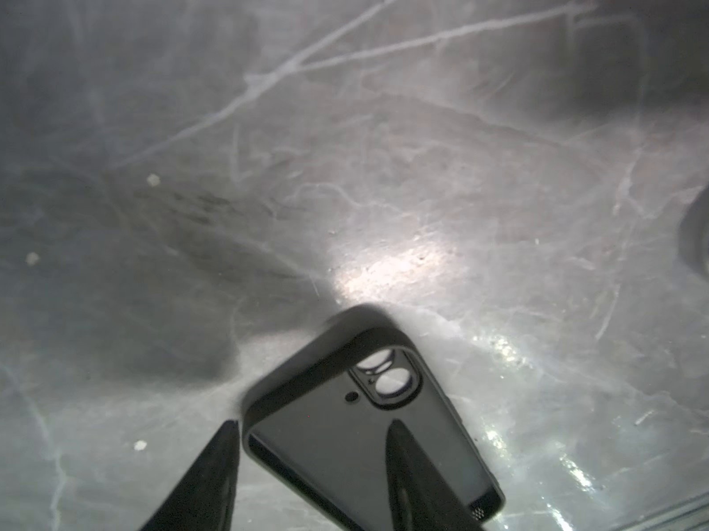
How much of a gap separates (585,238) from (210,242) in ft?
0.456

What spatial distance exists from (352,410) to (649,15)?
154 mm

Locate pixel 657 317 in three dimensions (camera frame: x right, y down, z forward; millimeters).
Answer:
(143, 23, 163)

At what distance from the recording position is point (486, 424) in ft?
0.522

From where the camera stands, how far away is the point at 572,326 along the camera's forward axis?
0.485 ft

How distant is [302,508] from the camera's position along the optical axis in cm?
14.3

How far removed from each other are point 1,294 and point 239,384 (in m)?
0.074

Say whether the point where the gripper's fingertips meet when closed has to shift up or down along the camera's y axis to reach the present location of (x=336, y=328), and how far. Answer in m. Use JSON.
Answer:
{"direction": "up", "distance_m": 0.030}

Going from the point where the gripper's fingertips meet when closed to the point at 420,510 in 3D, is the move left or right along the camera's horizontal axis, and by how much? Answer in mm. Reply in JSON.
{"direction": "right", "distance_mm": 28}

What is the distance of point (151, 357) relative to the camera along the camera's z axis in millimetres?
91

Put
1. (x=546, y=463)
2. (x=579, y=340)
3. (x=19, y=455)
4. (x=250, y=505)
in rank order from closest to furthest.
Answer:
(x=19, y=455), (x=250, y=505), (x=579, y=340), (x=546, y=463)

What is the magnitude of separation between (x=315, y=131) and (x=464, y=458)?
16.5 cm

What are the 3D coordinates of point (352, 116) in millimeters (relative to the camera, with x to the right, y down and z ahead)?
(-1, -39, 83)

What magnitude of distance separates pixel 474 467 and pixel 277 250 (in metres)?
0.157

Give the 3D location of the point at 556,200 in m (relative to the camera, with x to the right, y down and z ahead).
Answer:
(0.071, -0.022, 0.117)

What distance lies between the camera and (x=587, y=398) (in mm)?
175

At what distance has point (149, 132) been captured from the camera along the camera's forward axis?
69mm

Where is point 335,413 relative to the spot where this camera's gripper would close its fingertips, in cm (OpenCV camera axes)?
(0.5, 0.5, 2.8)

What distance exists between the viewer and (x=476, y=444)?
16.4 centimetres

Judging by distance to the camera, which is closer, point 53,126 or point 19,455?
point 53,126

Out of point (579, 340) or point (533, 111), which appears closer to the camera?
point (533, 111)

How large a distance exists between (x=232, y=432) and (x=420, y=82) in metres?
0.108

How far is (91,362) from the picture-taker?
0.278ft

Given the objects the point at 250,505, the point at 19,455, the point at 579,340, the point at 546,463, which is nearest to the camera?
the point at 19,455

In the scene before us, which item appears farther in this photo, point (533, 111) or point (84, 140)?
point (533, 111)

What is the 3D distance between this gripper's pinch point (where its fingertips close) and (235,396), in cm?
3.5

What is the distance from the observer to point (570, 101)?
0.339 ft
